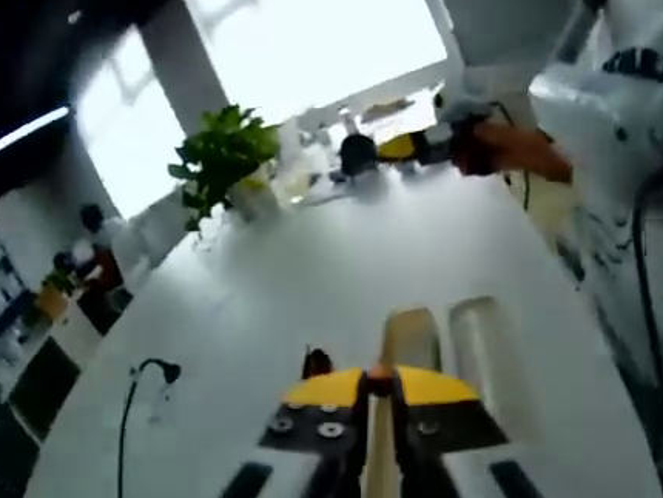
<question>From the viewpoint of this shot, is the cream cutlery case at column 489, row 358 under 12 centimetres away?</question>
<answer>No</answer>
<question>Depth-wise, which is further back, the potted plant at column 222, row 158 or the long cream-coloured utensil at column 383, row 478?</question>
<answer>The potted plant sits farther back.</answer>
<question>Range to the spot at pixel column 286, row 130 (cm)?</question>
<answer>148.7 centimetres or so.</answer>
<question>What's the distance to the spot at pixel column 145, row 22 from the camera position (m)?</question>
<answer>Somewhere near 2.141 metres.</answer>
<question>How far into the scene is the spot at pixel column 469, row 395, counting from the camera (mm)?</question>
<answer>82 millimetres, roughly.</answer>
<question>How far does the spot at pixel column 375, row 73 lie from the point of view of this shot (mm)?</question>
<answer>It's 2119 millimetres away.</answer>
